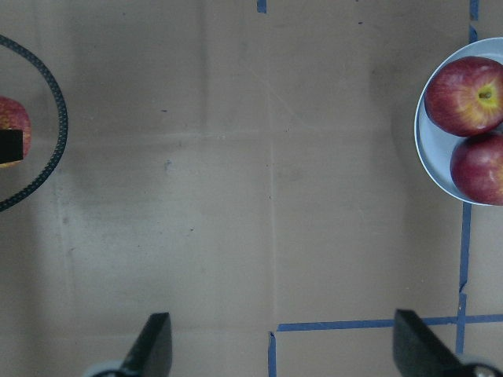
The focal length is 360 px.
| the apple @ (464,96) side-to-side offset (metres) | 0.19 right |
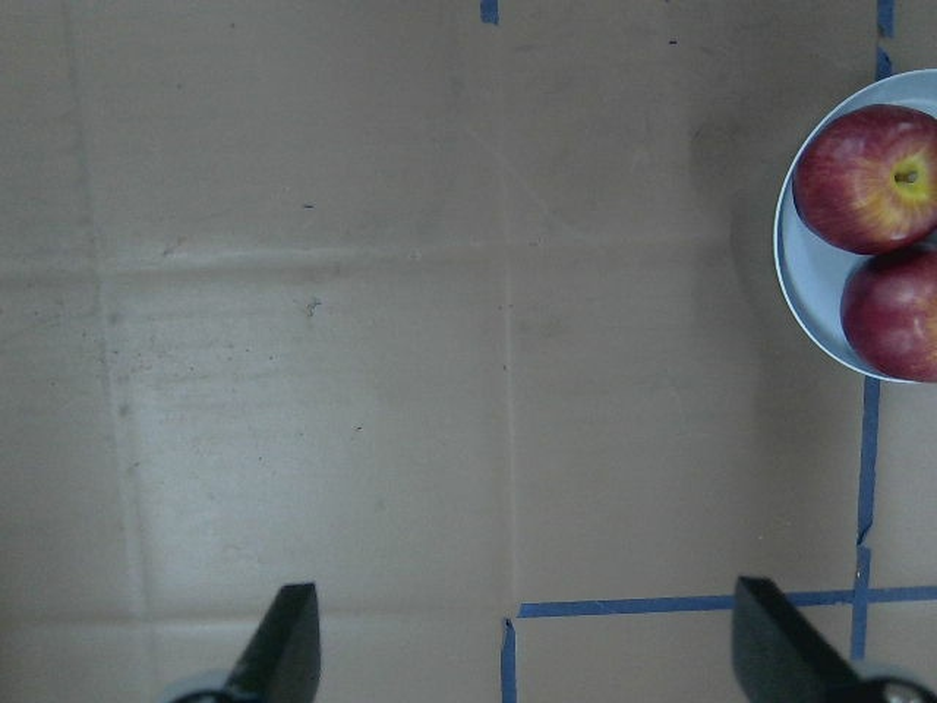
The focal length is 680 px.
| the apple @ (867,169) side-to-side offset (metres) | 0.19 right |
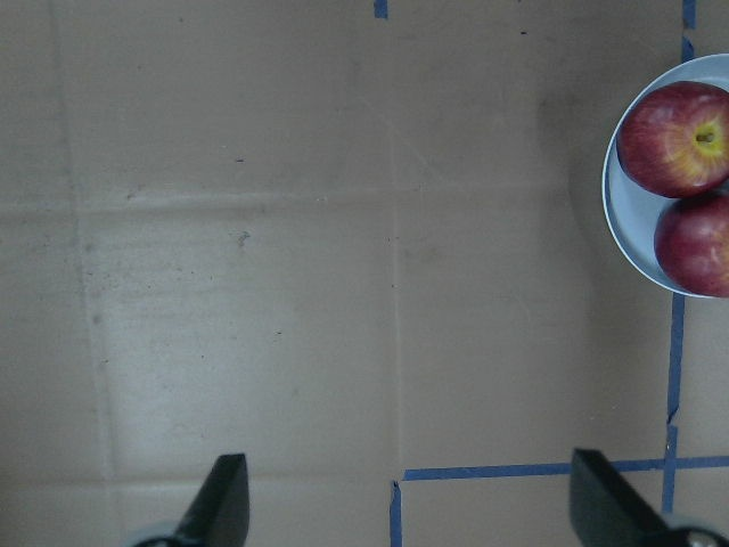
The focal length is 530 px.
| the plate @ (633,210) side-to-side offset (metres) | 0.20 right |
